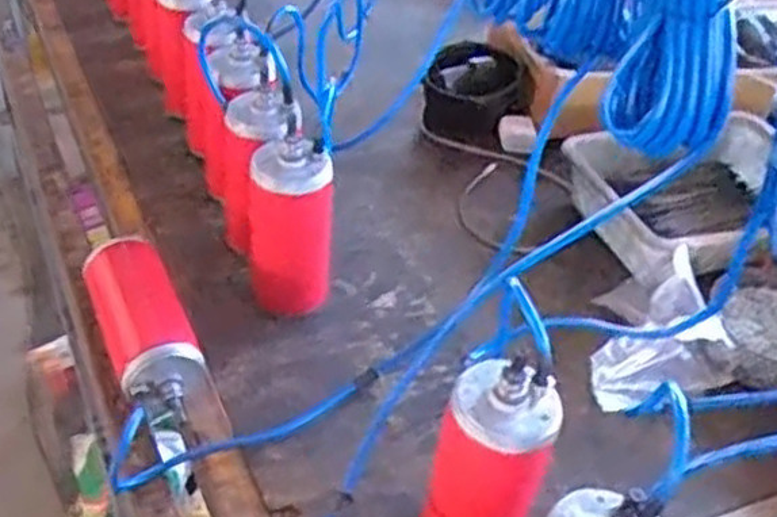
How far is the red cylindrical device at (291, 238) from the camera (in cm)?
90.3
